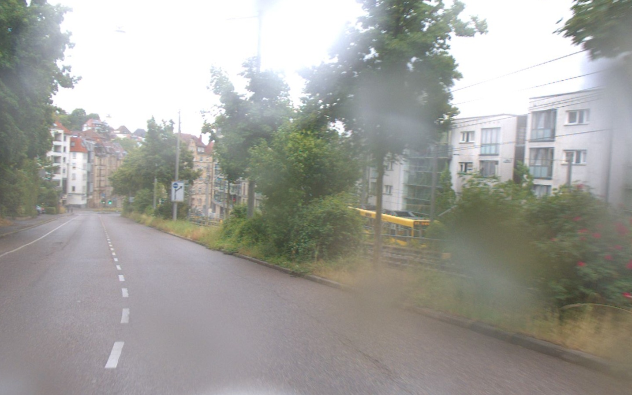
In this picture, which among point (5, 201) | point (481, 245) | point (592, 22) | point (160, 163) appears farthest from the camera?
point (160, 163)

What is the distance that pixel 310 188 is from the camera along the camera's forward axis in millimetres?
21082

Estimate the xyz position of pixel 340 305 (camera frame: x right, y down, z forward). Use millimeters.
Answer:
(410, 1746, 12056)

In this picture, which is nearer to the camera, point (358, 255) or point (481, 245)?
point (481, 245)

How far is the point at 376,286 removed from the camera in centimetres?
1351

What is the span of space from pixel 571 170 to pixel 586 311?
149 ft

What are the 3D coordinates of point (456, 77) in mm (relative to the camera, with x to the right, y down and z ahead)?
(2804, -2281, 14246)

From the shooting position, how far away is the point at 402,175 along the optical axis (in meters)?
78.0

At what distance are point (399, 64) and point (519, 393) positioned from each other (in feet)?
33.0

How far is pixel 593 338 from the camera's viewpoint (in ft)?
25.3

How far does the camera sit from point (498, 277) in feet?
35.5

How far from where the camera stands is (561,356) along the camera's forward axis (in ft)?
25.2

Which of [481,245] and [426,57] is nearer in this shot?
[481,245]

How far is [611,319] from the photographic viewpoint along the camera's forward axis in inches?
317

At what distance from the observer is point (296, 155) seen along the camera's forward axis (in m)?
20.6

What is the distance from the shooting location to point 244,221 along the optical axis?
31.3 metres

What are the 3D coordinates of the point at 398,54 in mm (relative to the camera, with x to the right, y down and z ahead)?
(1622, -2675, 14044)

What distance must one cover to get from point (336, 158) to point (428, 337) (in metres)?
12.6

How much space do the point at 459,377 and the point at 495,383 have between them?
362 millimetres

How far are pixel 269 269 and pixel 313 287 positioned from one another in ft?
16.7

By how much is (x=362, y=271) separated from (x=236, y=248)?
12.3 m

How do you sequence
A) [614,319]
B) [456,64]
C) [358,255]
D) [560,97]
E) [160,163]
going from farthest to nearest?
[160,163]
[560,97]
[358,255]
[456,64]
[614,319]

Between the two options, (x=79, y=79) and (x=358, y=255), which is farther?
(x=79, y=79)
